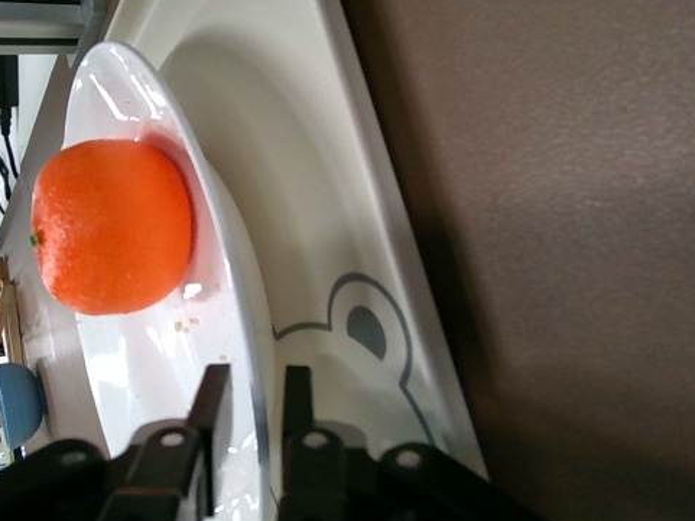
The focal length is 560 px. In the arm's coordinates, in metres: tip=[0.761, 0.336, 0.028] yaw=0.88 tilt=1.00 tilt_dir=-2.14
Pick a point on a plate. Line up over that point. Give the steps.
Plate: pixel (145, 357)
Spot straight below the gripper: (333, 372)
Gap right in the image ≈ -0.125 m
Gap up in the image ≈ -0.044 m, ignoring height (the point only appears above the landing spot because of the viewpoint)
Image right, in the arm's axes = (cos(yaw), sin(yaw)) = (cos(0.88), sin(0.88)) = (0.637, 0.771)
Image up, in the arm's axes = (-sin(yaw), cos(yaw)) = (-0.771, 0.637)
Move = gap right × image right + gap up × image up = -0.125 × (0.637, 0.771) + (-0.044) × (-0.771, 0.637) = (-0.046, -0.124) m
New position = tip + move = (0.761, 0.336) + (-0.046, -0.124) = (0.715, 0.212) m
Distance to move = √((-0.046)² + (-0.124)²) = 0.132 m
Already lined up (within 0.02 m)? 0.132 ≥ 0.02, so no
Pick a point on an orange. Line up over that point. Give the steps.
Orange: pixel (110, 198)
Spot straight below the gripper: (333, 372)
Gap right in the image ≈ -0.072 m
Gap up in the image ≈ 0.051 m
Image right, in the arm's axes = (cos(yaw), sin(yaw)) = (cos(0.88), sin(0.88)) = (0.637, 0.771)
Image up, in the arm's axes = (-sin(yaw), cos(yaw)) = (-0.771, 0.637)
Move = gap right × image right + gap up × image up = -0.072 × (0.637, 0.771) + 0.051 × (-0.771, 0.637) = (-0.085, -0.023) m
New position = tip + move = (0.761, 0.336) + (-0.085, -0.023) = (0.676, 0.313) m
Distance to move = √((-0.085)² + (-0.023)²) = 0.088 m
Already lined up (within 0.02 m)? 0.088 ≥ 0.02, so no
